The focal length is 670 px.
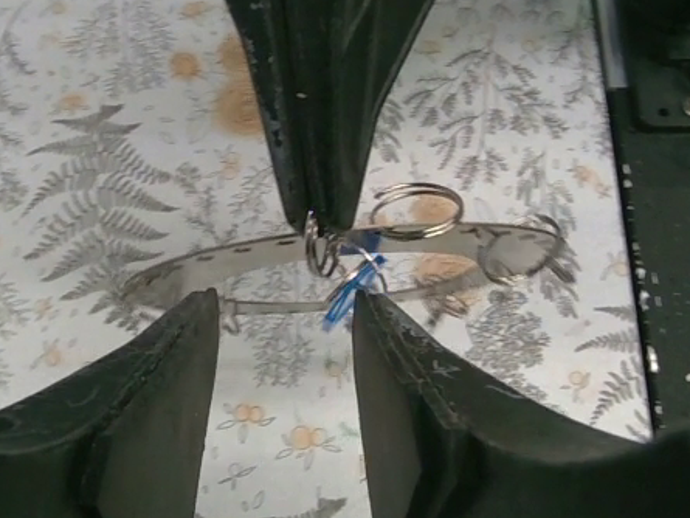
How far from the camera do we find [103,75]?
0.44 metres

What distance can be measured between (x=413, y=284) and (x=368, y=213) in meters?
0.05

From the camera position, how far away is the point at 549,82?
0.45 metres

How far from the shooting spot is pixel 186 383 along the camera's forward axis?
113 mm

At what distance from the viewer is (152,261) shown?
0.41 metres

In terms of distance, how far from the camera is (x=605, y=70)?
0.45 m

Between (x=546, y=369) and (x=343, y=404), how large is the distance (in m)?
0.12

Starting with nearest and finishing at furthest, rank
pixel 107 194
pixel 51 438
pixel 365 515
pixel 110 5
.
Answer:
pixel 51 438 < pixel 365 515 < pixel 107 194 < pixel 110 5

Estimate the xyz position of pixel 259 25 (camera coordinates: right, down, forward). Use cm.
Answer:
(-1.6, -4.2, 11.8)

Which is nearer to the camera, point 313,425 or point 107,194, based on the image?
point 313,425

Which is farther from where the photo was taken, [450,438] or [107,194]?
[107,194]

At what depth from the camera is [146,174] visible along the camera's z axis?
0.42 m

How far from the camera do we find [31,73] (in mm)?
441

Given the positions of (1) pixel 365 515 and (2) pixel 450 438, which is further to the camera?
(1) pixel 365 515

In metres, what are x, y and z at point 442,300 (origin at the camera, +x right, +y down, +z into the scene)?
(0.057, 0.024, 0.408)

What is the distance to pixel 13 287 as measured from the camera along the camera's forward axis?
40.2 centimetres

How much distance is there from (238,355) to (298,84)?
29.4 centimetres

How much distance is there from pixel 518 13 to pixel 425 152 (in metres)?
0.12

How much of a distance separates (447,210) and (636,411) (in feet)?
0.52

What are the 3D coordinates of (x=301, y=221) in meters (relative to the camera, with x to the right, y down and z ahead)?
(-0.009, -0.008, 0.137)

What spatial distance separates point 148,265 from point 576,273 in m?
0.26

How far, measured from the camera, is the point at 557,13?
0.46 meters

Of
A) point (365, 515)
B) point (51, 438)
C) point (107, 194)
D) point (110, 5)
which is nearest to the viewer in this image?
point (51, 438)
